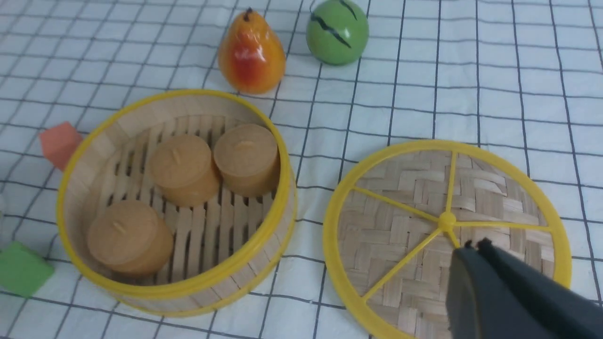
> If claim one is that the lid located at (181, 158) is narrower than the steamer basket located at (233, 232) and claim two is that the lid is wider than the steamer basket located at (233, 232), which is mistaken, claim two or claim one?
Claim two.
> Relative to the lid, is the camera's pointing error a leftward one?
No.
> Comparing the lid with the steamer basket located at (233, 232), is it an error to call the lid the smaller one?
No.
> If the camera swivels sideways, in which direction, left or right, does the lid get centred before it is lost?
Left.
